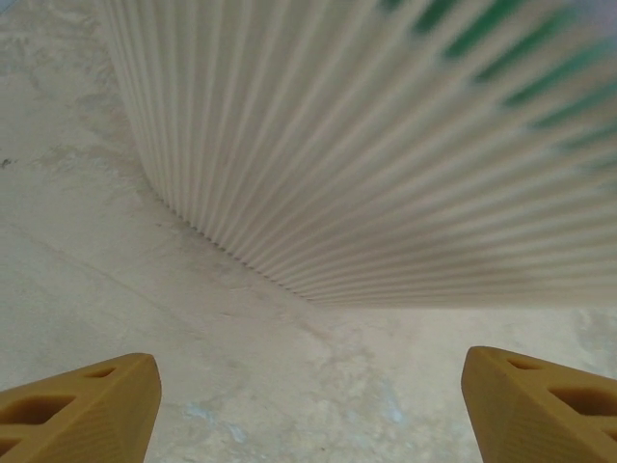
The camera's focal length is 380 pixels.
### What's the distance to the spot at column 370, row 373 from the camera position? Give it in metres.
The camera is 0.246 metres from the spot at column 370, row 373.

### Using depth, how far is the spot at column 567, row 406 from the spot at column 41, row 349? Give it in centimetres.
Just about 22.2 centimetres.

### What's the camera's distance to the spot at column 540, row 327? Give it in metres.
The spot at column 540, row 327 sits about 0.306 metres away.

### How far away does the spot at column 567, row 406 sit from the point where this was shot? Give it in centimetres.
6.3 centimetres.

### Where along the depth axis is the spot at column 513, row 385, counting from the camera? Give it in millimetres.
72 millimetres.

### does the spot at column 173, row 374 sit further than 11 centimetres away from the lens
yep

